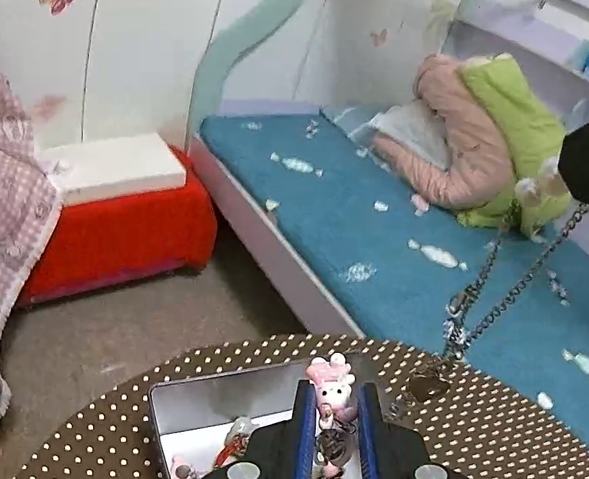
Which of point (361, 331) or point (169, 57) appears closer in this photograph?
point (361, 331)

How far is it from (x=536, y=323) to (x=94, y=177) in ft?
4.091

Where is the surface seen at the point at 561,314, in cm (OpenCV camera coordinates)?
(75.0, 19.4, 98.3)

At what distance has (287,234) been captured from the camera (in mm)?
1002

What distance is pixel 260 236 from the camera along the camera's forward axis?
3.564 feet

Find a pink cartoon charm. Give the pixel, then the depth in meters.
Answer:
[329,379], 0.124 meters

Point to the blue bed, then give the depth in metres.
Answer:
(390, 233), 1.083 metres

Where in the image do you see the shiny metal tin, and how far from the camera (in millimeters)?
(227,396), 242 millimeters

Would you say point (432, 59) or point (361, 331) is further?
point (432, 59)

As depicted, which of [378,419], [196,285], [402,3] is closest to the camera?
[378,419]

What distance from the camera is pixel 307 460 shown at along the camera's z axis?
8.3 centimetres

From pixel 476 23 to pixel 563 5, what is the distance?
1.381ft

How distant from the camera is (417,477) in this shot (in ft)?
0.232

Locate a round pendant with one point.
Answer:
(428, 383)

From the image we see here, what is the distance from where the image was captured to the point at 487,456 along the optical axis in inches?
11.21

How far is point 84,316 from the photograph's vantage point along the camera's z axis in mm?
1137

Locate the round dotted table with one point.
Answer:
(79, 463)

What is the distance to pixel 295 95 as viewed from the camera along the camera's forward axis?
1.559 metres

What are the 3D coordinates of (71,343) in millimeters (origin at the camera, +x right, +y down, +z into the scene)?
(-651, 278, 1048)

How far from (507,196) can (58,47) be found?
145.7cm

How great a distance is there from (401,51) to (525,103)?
67.6 cm

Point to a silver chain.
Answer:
(525,275)

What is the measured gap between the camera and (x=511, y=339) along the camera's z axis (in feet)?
2.773
